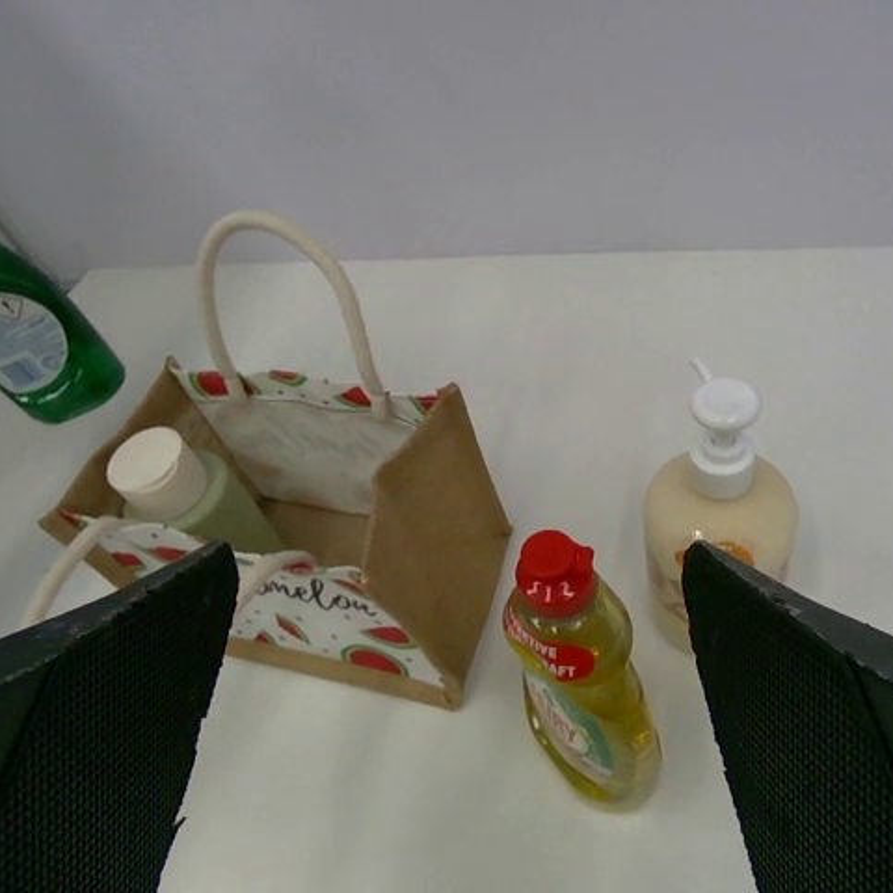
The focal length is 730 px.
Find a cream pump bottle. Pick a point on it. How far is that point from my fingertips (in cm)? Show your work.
Where the fingertips would meet: at (456, 551), depth ~ 14.9 cm
Cream pump bottle: at (720, 493), depth ~ 35.1 cm
Forward = object depth - fingertip depth = 35.1 - 14.9 = 20.2 cm
Right of the fingertips ~ 12.3 cm
Down from the fingertips ~ 0.0 cm
Total distance = sqrt(forward**2 + right**2 + down**2) = sqrt(20.2**2 + 12.3**2 + 0.0**2) = 23.7 cm
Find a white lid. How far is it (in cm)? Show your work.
Position in the image: (153, 469)
Edges: (127, 439), (184, 510)
Size in the image = sqrt((184 - 127)**2 + (510 - 439)**2) = 91 px
Actual size ~ 5.6 cm
Distance from the camera = focal length * actual size / size in the image = 730 * 5.6 / 91 = 44.9 cm
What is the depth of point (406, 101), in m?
0.648
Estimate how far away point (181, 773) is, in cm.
12.1
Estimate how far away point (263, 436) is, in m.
0.511
